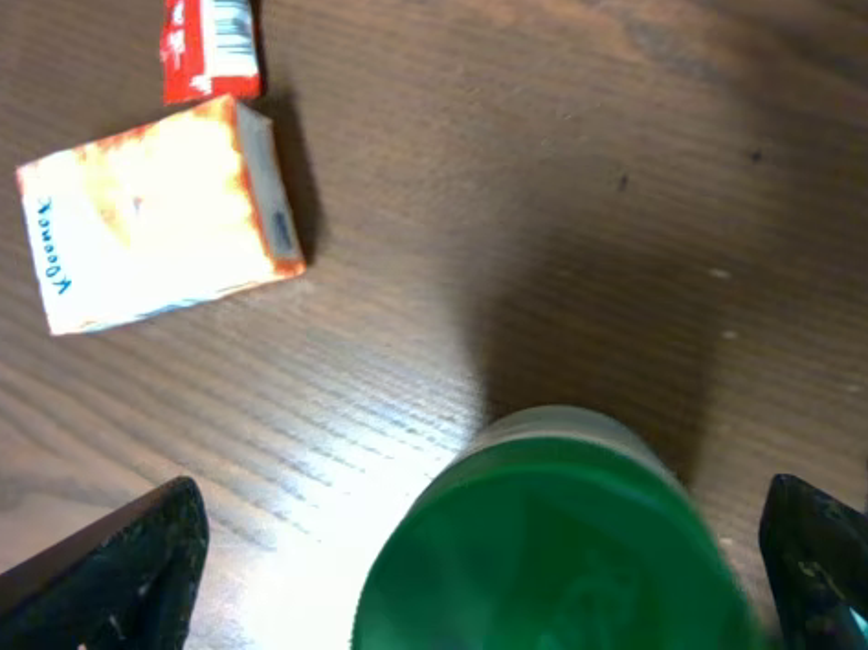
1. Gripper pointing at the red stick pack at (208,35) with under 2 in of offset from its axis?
no
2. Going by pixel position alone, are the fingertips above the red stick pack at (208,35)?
no
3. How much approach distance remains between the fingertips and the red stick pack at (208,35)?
136 mm
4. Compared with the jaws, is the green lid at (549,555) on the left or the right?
right
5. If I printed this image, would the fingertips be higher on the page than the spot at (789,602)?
yes
